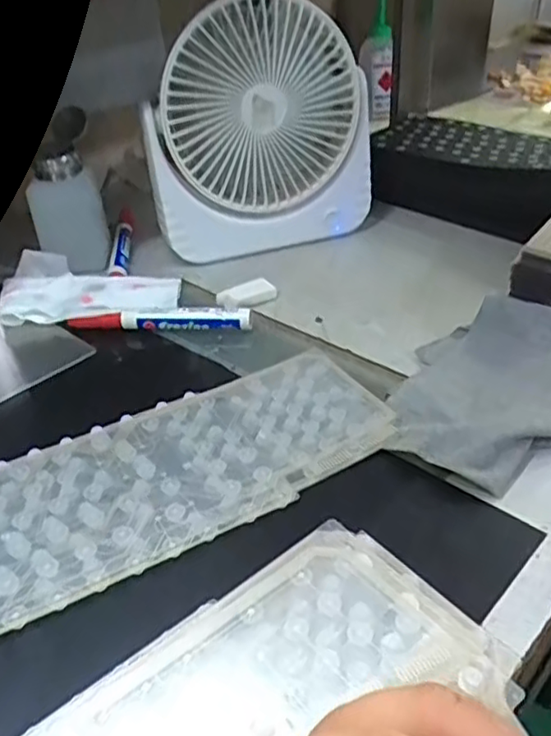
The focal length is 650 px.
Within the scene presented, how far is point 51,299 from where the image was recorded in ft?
1.745

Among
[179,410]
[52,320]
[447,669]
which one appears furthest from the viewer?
[52,320]

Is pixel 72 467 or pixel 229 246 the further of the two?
pixel 229 246

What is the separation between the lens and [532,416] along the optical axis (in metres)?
0.372

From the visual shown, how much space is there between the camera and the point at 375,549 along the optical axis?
316 millimetres

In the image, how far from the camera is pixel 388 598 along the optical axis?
0.286 metres

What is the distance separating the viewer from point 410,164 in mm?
641

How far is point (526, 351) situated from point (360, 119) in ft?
0.831

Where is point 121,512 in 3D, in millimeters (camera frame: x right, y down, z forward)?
(-82, 77, 346)

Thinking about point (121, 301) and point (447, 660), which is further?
point (121, 301)

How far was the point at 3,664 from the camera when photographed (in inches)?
11.23

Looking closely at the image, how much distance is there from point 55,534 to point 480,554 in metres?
0.215

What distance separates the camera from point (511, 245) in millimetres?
596

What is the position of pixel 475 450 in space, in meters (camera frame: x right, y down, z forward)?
(0.107, 0.044, 0.349)

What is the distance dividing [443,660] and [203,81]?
0.448 meters

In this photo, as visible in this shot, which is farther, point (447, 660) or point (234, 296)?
point (234, 296)

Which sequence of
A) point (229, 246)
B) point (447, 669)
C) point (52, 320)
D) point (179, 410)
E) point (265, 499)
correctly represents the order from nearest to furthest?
point (447, 669), point (265, 499), point (179, 410), point (52, 320), point (229, 246)

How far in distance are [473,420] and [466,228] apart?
0.978 ft

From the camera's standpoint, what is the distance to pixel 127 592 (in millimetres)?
310

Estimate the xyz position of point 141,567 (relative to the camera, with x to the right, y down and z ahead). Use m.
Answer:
(-0.065, 0.097, 0.317)

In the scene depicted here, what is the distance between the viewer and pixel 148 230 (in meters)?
0.655

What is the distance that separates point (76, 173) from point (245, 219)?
147 millimetres

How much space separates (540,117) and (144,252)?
69.8 centimetres
